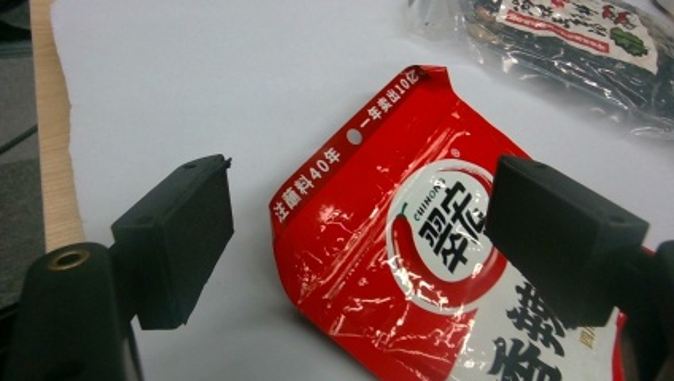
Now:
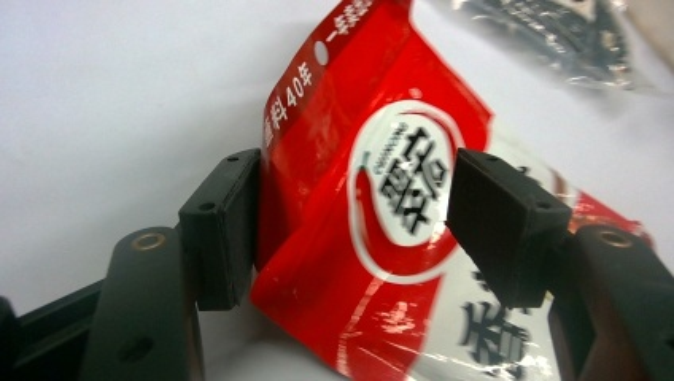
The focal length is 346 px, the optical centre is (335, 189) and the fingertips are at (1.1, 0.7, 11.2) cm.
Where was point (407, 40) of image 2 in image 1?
[449, 107]
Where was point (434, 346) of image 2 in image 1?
[465, 372]
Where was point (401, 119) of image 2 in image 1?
[440, 176]
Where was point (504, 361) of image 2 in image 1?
out of view
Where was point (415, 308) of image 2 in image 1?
[450, 336]
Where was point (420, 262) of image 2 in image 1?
[457, 297]
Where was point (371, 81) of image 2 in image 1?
[408, 148]
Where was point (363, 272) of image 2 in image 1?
[401, 298]
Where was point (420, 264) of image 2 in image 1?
[457, 298]
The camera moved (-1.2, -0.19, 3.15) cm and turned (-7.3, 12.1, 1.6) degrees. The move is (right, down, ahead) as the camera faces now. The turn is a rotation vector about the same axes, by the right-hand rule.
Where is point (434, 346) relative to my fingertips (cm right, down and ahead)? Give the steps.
Match in image 1: (465, 372)
Lens distortion: small
Without the rotation = (465, 372) rotated by (7.3, -12.1, -1.6) degrees = (386, 309)
Disparity in x = 386 − 434 = -48 px
Pixels from centre = 386 − 335 = 51 px
Depth = (focal length × move right − pixels from centre × move ahead) / disparity = (346 × (-1.2) − 51 × 3.15) / (-48) = (-415.2 − 160.65) / (-48) = -575.85 / (-48) = 12.0 cm
Right of the camera = (x − centre x) × depth / focal length = (434 − 335) × 12.0 / 346 = 3.4 cm
Down from the camera = (y − centre y) × depth / focal length = (346 − 189) × 12.0 / 346 = 5.4 cm
Offset = (right, down, depth) − fingertips = (3.4, 5.4, 12.0) − (1.1, 0.7, 11.2) = (2.3, 4.7, 0.8) cm
Between the fingers? no
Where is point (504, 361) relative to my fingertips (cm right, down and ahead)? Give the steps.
Match in image 1: out of view, so can't triangulate
Depth by eye ≈ 12.2 cm
Right of the camera = (x − centre x) × depth / focal length = (504 − 335) × 12.2 / 346 = 6.0 cm
Down from the camera = (y − centre y) × depth / focal length = (361 − 189) × 12.2 / 346 = 6.1 cm
Offset = (right, down, depth) − fingertips = (6.0, 6.1, 12.2) − (1.1, 0.7, 11.2) = (4.9, 5.4, 1.0) cm
Between the fingers? no
